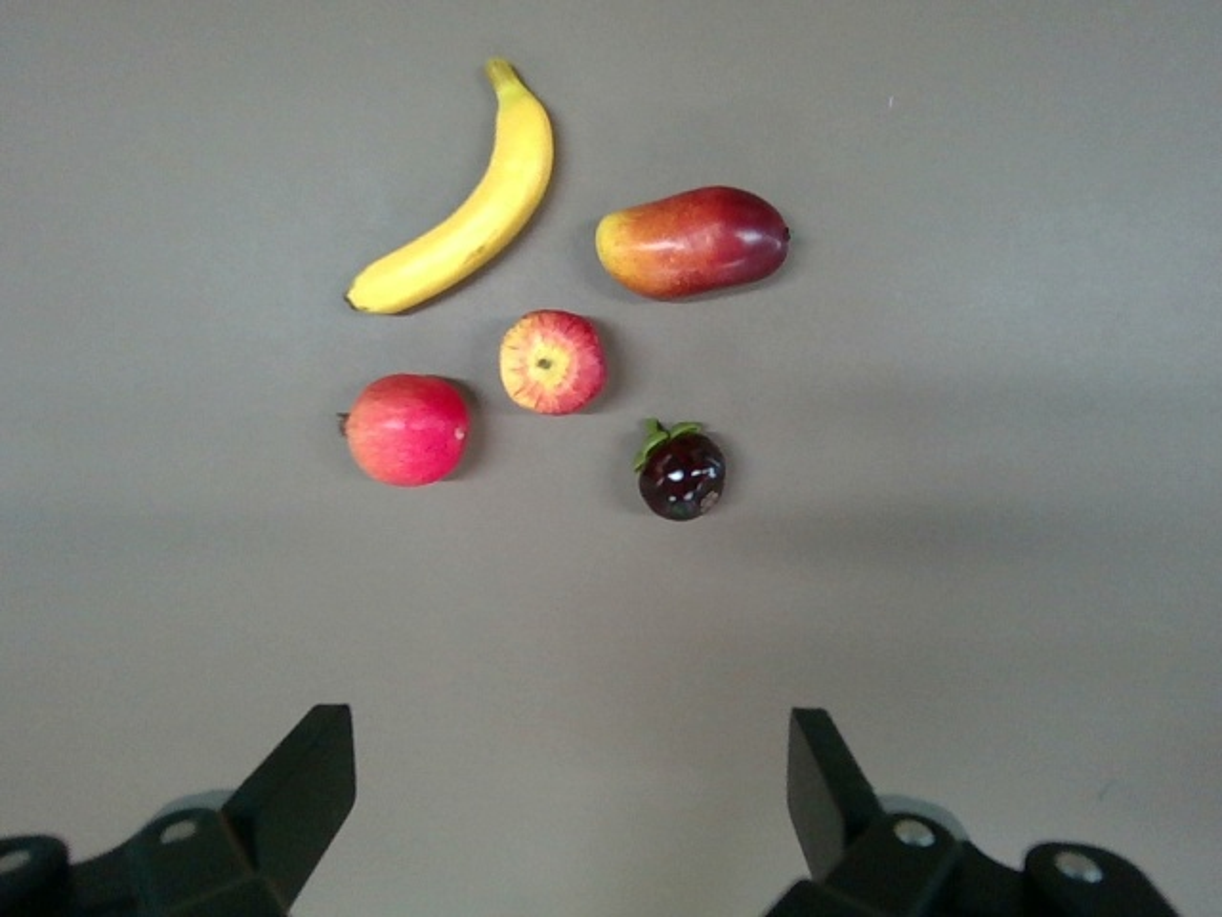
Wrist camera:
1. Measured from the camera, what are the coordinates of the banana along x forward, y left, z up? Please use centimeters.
(47.3, 7.7, 16.6)
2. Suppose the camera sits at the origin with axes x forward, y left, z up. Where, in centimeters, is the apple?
(46.3, 4.1, 6.5)
